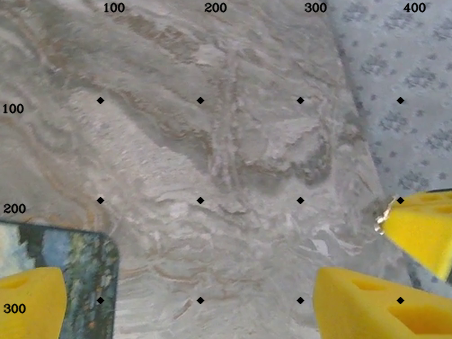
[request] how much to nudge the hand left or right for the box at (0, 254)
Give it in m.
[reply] left by 0.099 metres
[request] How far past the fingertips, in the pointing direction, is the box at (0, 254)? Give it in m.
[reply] 0.074 metres
